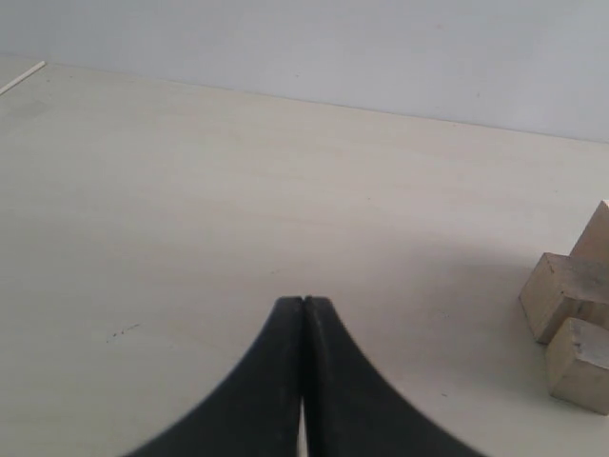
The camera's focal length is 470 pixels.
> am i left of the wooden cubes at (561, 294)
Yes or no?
Yes
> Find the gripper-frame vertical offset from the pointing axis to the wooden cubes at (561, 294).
10.2 centimetres down
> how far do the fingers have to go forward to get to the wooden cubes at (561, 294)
Approximately 18.9 centimetres
